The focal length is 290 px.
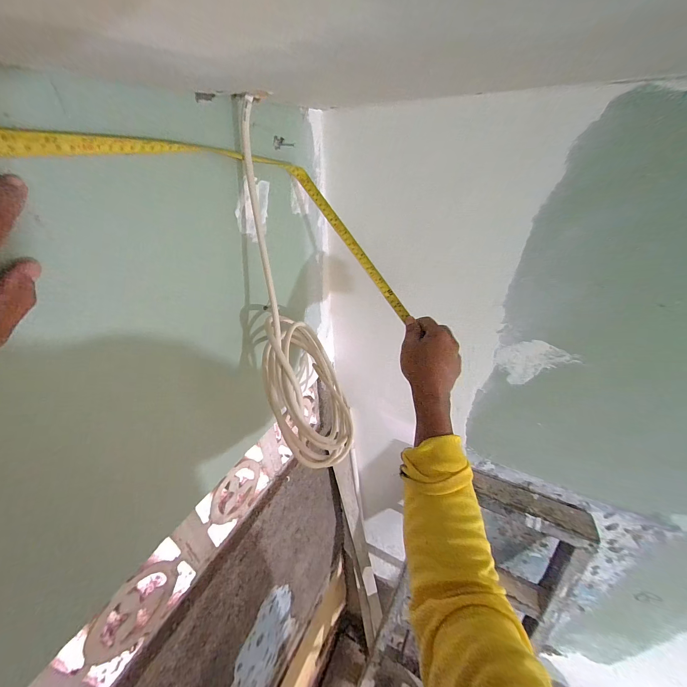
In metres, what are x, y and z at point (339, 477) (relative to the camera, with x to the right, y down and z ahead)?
(-0.015, 0.447, 0.962)

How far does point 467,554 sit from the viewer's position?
320mm

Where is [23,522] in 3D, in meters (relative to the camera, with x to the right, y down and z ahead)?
(-0.327, 0.183, 0.295)

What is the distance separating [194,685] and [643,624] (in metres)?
1.117

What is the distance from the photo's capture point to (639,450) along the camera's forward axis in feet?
1.982

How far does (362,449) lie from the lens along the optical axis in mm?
942

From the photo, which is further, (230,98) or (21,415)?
(230,98)

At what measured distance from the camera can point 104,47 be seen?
24.7 centimetres

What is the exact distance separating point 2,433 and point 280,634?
3.716ft

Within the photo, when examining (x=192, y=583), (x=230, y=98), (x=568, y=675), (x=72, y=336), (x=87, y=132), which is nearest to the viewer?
(x=87, y=132)

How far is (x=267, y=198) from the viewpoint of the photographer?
0.454 metres

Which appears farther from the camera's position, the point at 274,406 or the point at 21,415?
the point at 274,406

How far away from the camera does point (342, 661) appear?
5.788 feet

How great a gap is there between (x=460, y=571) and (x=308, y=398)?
21.24 inches

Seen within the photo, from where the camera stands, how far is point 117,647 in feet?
1.429

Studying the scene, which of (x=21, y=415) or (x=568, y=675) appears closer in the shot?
(x=21, y=415)

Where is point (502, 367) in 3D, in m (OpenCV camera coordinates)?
(0.328, 0.050, 0.595)

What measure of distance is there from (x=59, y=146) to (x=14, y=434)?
0.265 meters

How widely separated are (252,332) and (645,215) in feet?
1.915

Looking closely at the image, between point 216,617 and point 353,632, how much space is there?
179.0 cm

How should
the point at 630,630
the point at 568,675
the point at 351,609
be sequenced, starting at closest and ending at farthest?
the point at 630,630 → the point at 568,675 → the point at 351,609

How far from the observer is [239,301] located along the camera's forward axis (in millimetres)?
460

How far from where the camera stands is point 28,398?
0.916ft
